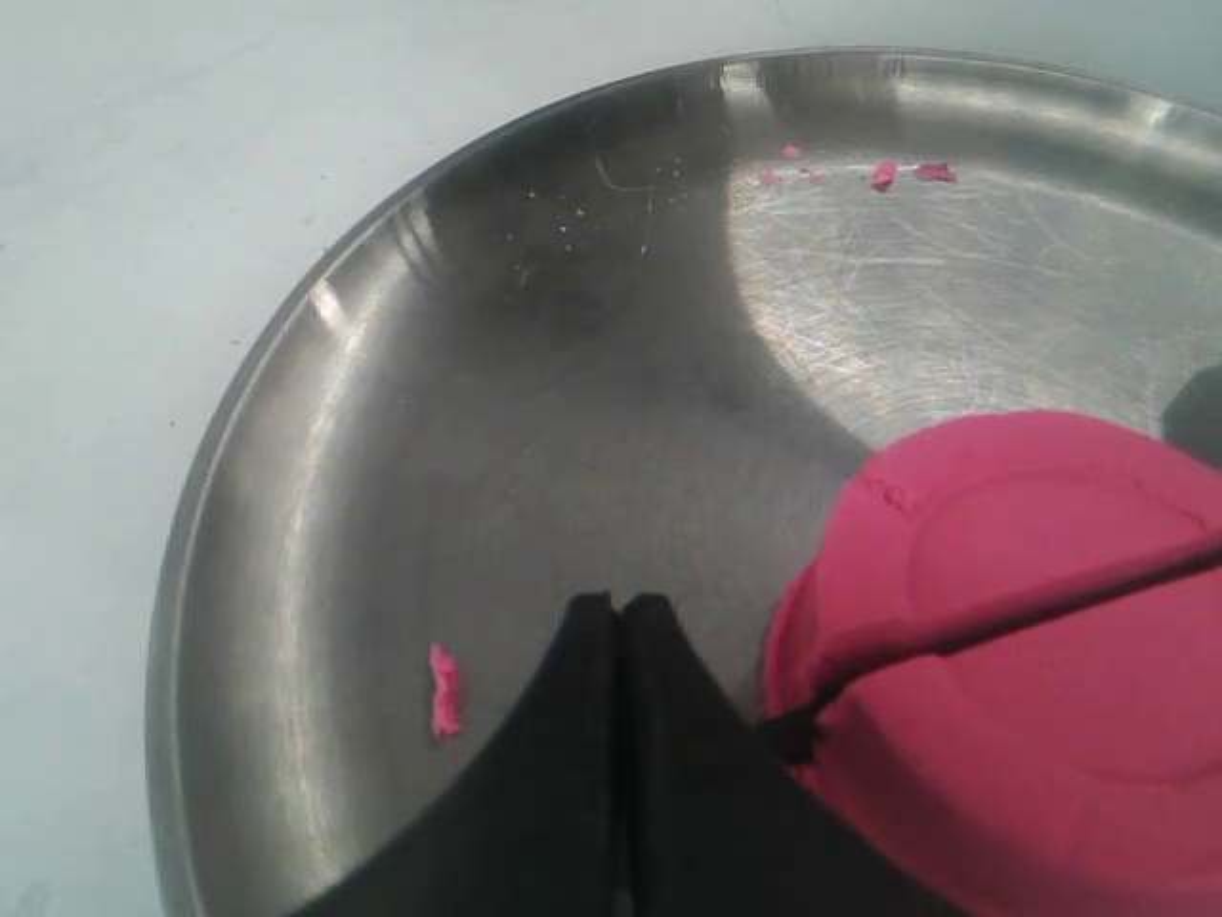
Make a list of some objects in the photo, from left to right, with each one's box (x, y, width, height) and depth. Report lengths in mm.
round metal tray: [149, 52, 1073, 865]; 196 mm
small pink fragment: [430, 642, 34, 95]; 145 mm
pink round object: [766, 411, 456, 506]; 106 mm
small pink fragment: [871, 160, 28, 33]; 227 mm
small pink fragment: [915, 162, 42, 21]; 227 mm

